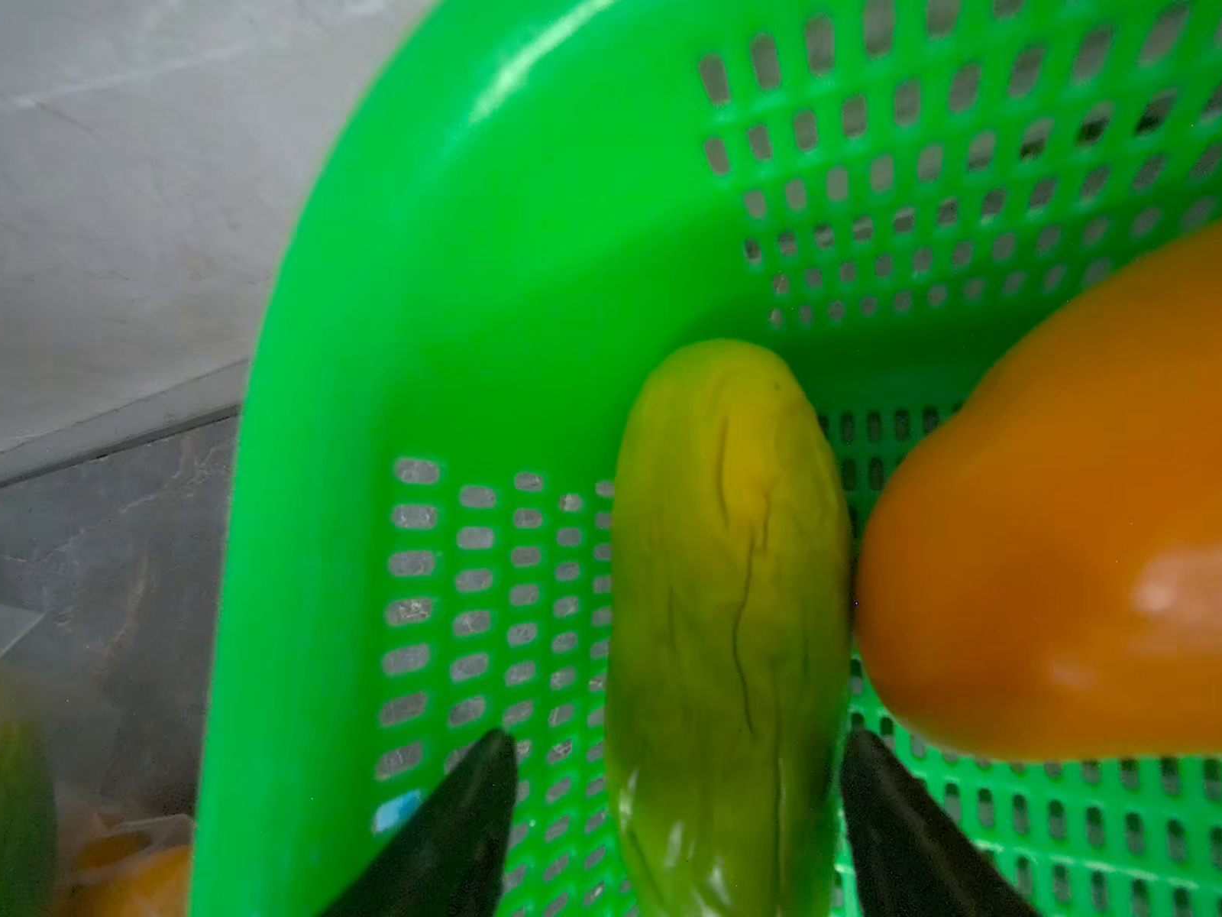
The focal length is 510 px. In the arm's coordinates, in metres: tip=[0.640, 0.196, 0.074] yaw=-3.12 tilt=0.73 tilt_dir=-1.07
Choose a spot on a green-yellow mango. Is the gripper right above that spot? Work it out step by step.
Green-yellow mango: at (734, 594)
Where the gripper would land: (689, 752)
Offset right in the image ≈ 0.013 m
Offset up in the image ≈ 0.028 m
Image right, in the arm's axes = (cos(yaw), sin(yaw)) = (cos(-3.12), sin(-3.12)) = (-1.000, -0.022)
Image up, in the arm's axes = (-sin(yaw), cos(yaw)) = (0.022, -1.000)
Move = offset right * image right + offset up * image up = 0.013 * (-1.000, -0.022) + 0.028 * (0.022, -1.000) = (-0.012, -0.028) m
Target = tip + move = (0.640, 0.196) + (-0.012, -0.028) = (0.628, 0.168) m
Distance to move = sqrt((-0.012)^2 + (-0.028)^2) = 0.030 m
Lined up (within 0.02 m)? 0.030 >= 0.02, so no
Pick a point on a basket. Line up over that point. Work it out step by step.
Basket: at (337, 398)
Where the gripper would land: (689, 752)
Offset right in the image ≈ -0.039 m
Offset up in the image ≈ 0.055 m
Image right, in the arm's axes = (cos(yaw), sin(yaw)) = (cos(-3.12), sin(-3.12)) = (-1.000, -0.022)
Image up, in the arm's axes = (-sin(yaw), cos(yaw)) = (0.022, -1.000)
Move = offset right * image right + offset up * image up = -0.039 * (-1.000, -0.022) + 0.055 * (0.022, -1.000) = (0.040, -0.054) m
Target = tip + move = (0.640, 0.196) + (0.040, -0.054) = (0.680, 0.142) m
Distance to move = sqrt(0.040^2 + (-0.054)^2) = 0.067 m
Lined up already (within 0.02 m)? 0.067 >= 0.02, so no
